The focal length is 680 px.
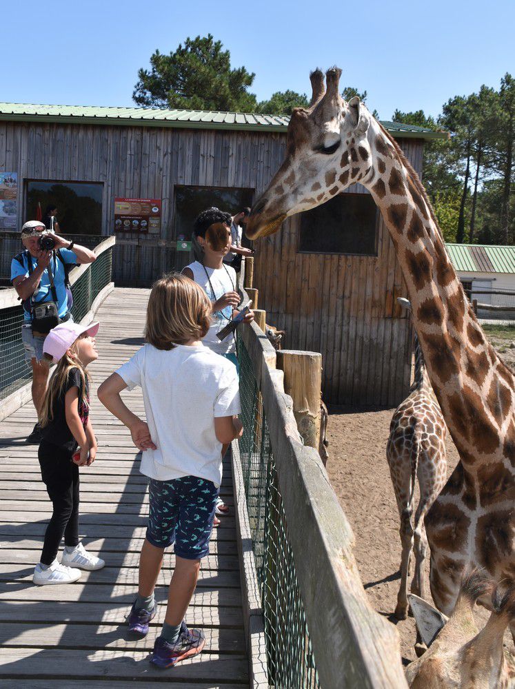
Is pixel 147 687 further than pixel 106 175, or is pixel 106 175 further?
pixel 106 175

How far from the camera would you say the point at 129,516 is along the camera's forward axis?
461 centimetres

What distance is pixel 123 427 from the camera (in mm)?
6613

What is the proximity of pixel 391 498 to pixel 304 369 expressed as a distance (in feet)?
23.3

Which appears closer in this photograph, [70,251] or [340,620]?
[340,620]

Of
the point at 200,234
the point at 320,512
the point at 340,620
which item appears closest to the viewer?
the point at 340,620

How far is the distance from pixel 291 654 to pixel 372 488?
8.52 m

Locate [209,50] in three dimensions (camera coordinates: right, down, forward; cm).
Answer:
(-295, -1824, 4222)

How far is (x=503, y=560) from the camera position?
313 cm

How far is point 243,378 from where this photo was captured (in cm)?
591

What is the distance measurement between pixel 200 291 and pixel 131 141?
41.6 ft

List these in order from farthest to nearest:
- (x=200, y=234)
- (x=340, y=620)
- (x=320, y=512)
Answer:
(x=200, y=234), (x=320, y=512), (x=340, y=620)

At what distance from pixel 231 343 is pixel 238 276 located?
4.82 m

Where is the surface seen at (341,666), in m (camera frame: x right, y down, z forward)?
(0.15, 0.57, 1.21)

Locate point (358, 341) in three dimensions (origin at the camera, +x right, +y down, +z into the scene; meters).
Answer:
(2.28, -0.07, 15.44)

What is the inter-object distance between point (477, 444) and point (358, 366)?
12475 mm

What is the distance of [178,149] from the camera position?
580 inches

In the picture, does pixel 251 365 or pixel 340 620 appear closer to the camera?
pixel 340 620

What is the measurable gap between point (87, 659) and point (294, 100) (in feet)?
181

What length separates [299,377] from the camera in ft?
12.0

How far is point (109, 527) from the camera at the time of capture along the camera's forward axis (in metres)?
4.45

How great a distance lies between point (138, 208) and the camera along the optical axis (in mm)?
14797

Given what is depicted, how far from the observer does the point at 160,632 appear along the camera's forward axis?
3.28m
